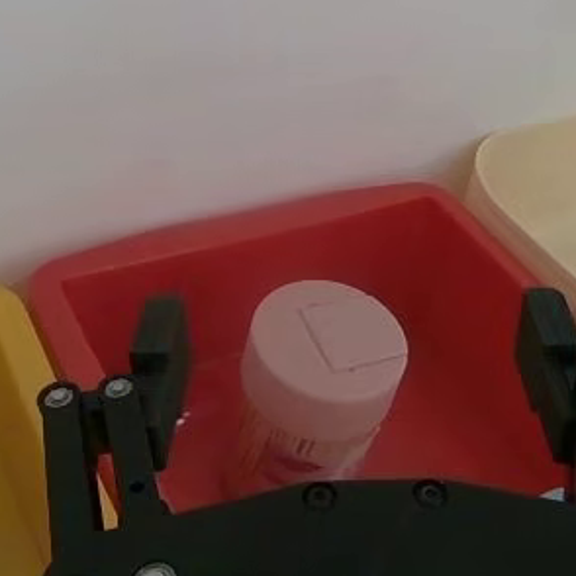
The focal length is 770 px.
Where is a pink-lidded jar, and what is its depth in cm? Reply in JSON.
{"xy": [326, 347], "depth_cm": 23.7}
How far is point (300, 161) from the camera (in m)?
0.309
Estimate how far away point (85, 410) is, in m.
0.151
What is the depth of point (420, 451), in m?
0.322
